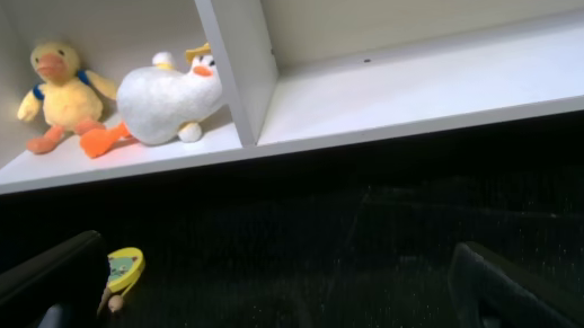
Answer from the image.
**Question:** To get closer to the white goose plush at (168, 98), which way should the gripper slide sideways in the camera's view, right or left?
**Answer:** Left.

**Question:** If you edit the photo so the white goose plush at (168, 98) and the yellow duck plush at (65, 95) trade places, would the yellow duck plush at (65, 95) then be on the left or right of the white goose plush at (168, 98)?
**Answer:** Right.

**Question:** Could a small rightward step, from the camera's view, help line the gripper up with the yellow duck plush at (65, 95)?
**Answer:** No.

